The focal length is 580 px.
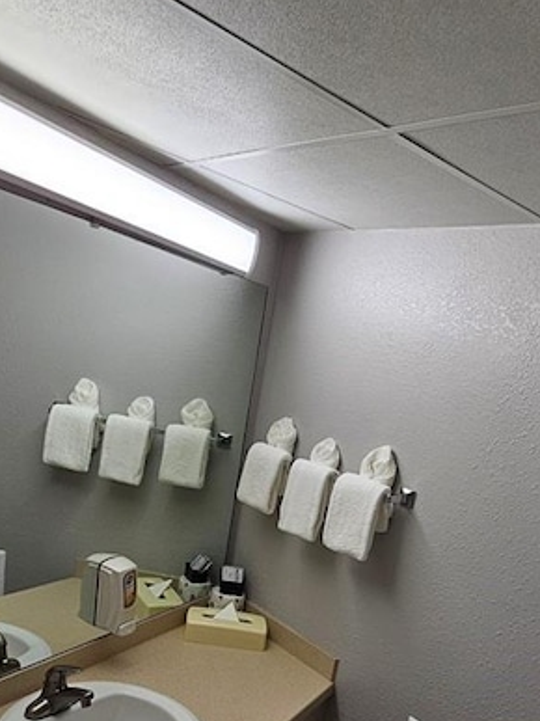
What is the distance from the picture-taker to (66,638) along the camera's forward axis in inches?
57.4

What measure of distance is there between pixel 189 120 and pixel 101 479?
91cm

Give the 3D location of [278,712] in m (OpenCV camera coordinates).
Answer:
(0.02, 0.94, 1.37)

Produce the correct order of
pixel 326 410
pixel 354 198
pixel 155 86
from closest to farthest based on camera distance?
1. pixel 155 86
2. pixel 354 198
3. pixel 326 410

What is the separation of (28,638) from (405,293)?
1.32 meters

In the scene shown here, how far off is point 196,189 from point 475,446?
969 mm

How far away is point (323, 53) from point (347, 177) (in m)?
0.46

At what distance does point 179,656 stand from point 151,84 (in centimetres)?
142

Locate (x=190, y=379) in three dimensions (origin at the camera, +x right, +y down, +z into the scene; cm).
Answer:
(-24, 9, 182)

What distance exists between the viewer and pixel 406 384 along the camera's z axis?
154 cm

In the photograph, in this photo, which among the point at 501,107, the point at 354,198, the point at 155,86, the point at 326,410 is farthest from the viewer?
the point at 326,410

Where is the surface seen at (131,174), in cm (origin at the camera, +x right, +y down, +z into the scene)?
(-31, -38, 147)

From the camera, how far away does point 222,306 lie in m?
1.90

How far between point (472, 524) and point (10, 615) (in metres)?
1.17

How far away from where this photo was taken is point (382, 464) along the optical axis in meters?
1.51

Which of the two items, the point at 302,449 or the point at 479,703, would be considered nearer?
the point at 479,703

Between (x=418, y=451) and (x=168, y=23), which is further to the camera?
(x=418, y=451)

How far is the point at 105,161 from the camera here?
55.9 inches

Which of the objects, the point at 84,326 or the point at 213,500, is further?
the point at 213,500

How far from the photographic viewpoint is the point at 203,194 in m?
1.70

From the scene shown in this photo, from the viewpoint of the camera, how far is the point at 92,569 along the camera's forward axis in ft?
4.90

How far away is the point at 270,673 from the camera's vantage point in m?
1.57

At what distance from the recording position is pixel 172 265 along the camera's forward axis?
5.77ft
